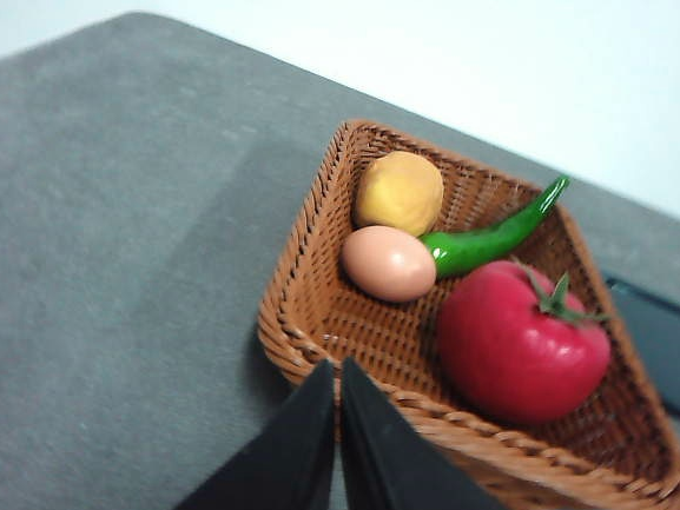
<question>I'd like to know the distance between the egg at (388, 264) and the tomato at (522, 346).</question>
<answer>Around 3.6 in</answer>
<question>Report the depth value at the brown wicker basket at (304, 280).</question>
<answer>Around 9.9 in</answer>
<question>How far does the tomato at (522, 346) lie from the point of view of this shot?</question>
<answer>Around 9.8 in</answer>
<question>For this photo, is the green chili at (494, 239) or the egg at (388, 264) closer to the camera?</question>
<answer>The egg</answer>
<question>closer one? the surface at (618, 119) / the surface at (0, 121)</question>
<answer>The surface at (0, 121)</answer>
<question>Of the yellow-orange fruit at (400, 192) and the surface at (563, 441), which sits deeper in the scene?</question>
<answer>The yellow-orange fruit at (400, 192)</answer>
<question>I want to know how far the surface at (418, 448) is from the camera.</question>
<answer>Around 3.3 in</answer>
